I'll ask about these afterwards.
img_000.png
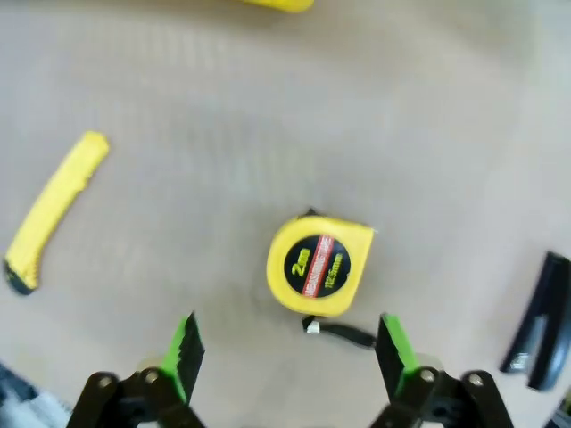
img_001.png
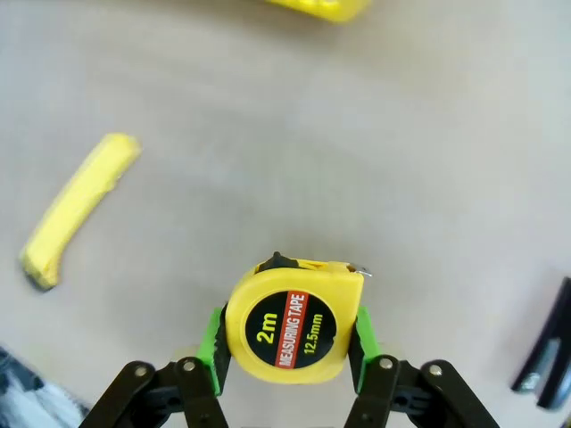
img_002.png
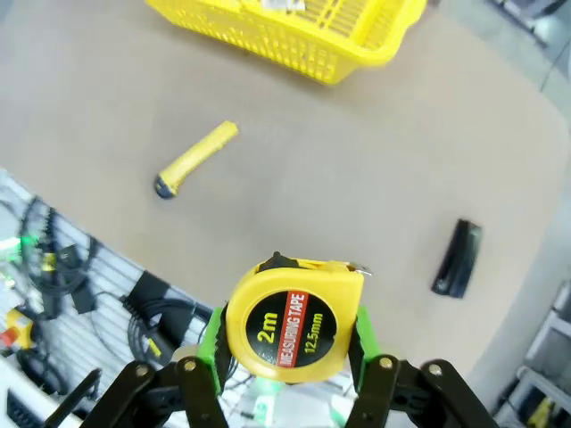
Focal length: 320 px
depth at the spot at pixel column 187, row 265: 0.46 m.
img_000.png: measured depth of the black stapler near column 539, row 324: 0.21 m.
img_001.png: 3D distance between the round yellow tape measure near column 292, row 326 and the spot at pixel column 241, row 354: 0.03 m.
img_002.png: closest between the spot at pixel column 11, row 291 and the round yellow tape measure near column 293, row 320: The round yellow tape measure near column 293, row 320.
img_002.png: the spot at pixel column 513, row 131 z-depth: 0.44 m.
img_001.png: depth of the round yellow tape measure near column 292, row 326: 0.13 m.
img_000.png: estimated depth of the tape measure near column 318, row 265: 0.19 m.
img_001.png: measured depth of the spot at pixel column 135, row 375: 0.10 m.
